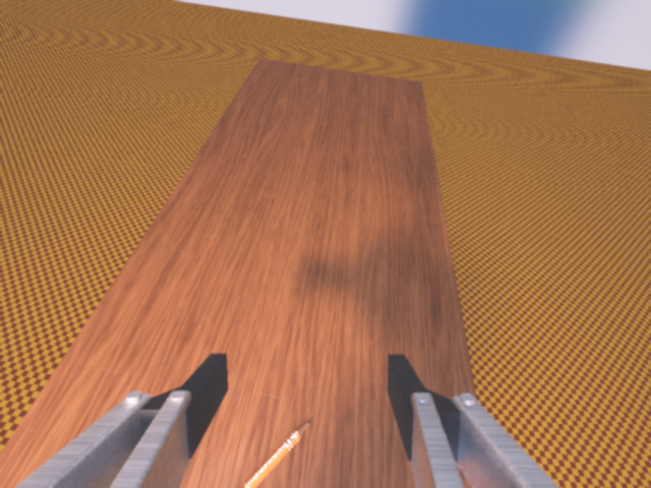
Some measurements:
Is the gripper going to be short of the pencil even after moving 0.34 m in the direction it points? Reply YES or NO. NO
whats the distance to the spot at [334, 424] from the gripper fingers
Round it. approx. 0.27 m
Need to align with the pencil: what's my horizontal and vertical correction? Round it. left 0.05 m, then down 0.19 m
What's the lateral misalignment of the spot at [229, 376] relative to the jaws? Round it. left 0.11 m
Along the line the hand is pointing, how far ahead of the fingertips does the spot at [130, 300] lie? Round it. approx. 0.29 m
